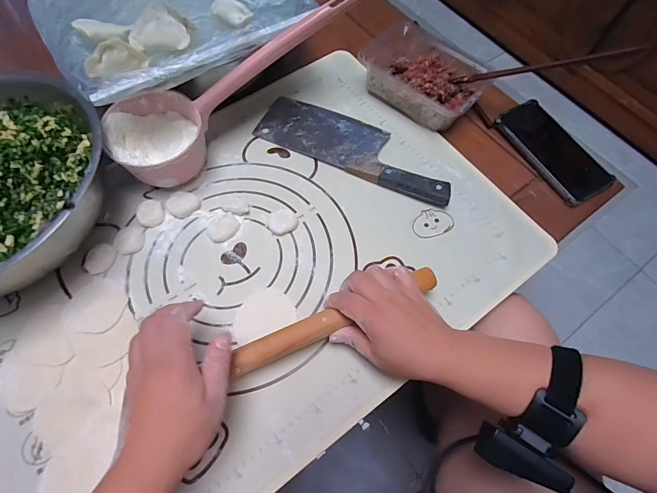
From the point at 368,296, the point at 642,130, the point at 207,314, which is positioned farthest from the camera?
the point at 642,130

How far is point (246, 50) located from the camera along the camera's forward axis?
425mm

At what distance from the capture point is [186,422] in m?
0.268

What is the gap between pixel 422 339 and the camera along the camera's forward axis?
328mm

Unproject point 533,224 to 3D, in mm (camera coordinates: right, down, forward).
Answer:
(262, -28, 458)

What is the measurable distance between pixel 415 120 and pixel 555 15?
3.601 feet

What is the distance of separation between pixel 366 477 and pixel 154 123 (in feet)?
2.603

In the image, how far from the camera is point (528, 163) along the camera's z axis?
50.8 cm

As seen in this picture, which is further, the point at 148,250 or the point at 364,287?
the point at 148,250

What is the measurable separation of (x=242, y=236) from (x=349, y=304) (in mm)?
180

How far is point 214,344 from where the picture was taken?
31.5 centimetres

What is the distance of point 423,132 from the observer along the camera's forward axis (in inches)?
20.72

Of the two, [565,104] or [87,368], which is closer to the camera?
[87,368]

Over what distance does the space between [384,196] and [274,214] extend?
14.6 cm

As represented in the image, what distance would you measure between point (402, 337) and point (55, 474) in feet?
1.183

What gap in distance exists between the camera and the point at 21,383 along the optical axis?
1.254 feet

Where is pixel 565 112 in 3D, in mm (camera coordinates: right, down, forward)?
(899, -509, 1359)

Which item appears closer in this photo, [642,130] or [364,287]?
[364,287]

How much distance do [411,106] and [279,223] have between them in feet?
0.849

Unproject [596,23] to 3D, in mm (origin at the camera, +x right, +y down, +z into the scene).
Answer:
(809, -674, 1079)

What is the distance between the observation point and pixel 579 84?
1263 millimetres

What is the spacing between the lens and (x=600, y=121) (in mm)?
1266

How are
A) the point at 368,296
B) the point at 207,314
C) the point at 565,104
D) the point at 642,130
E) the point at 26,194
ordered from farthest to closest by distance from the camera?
1. the point at 565,104
2. the point at 642,130
3. the point at 26,194
4. the point at 207,314
5. the point at 368,296
